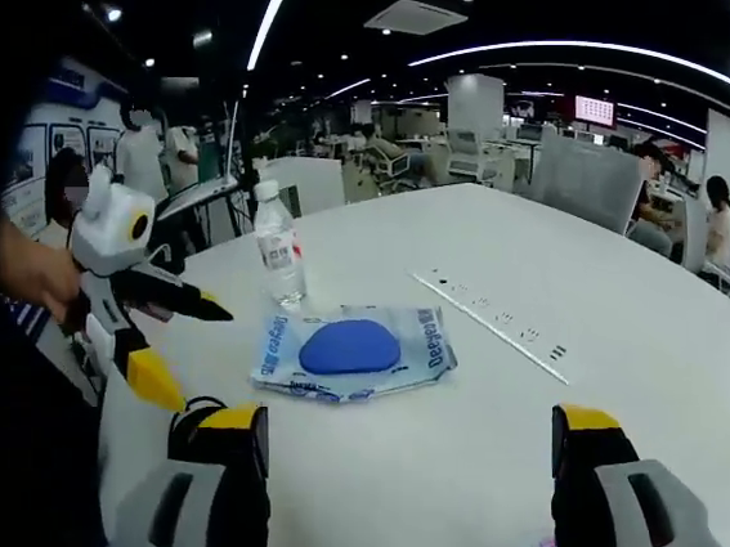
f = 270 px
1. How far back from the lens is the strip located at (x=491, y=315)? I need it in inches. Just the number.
13.0
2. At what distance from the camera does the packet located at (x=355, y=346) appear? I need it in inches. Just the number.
11.5
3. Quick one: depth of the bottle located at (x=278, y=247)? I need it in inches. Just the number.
13.7
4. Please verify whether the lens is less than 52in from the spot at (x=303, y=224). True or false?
True
